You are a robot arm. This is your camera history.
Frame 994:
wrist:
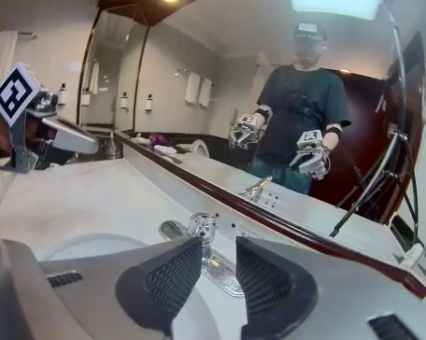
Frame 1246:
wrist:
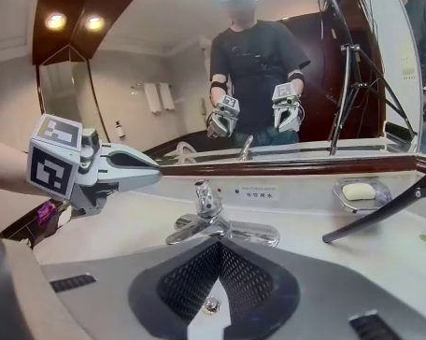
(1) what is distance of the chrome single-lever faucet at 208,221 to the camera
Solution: approx. 10.4 in
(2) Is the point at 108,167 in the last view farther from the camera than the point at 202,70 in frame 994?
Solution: no
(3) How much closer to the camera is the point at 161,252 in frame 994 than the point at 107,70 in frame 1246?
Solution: 39.5 in
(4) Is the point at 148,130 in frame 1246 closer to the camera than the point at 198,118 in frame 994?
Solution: yes
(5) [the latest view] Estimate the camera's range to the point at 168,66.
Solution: approx. 66.4 in
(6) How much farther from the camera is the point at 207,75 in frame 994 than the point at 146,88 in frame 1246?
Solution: 8.9 in
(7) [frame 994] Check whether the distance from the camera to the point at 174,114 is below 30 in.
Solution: no
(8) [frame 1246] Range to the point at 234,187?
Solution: approx. 13.9 in
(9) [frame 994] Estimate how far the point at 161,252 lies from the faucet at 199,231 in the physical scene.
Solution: approx. 7.1 in
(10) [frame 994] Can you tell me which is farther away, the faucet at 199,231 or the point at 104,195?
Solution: the point at 104,195
